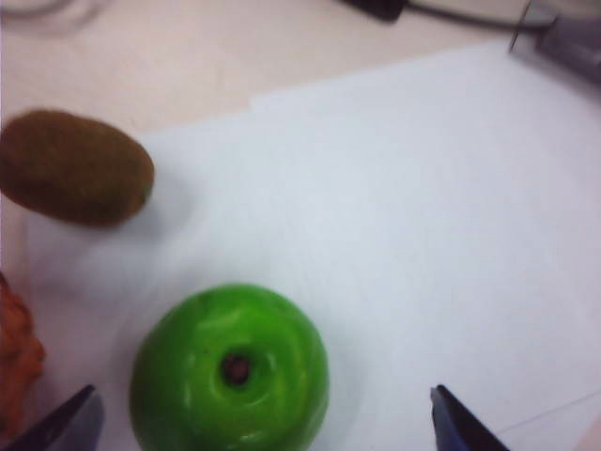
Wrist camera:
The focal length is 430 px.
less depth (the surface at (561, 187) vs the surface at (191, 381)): the surface at (191, 381)
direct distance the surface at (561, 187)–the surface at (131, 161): 287 mm
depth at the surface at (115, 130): 205 mm
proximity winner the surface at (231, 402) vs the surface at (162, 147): the surface at (231, 402)
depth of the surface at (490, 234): 278 mm
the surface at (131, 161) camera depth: 201 mm
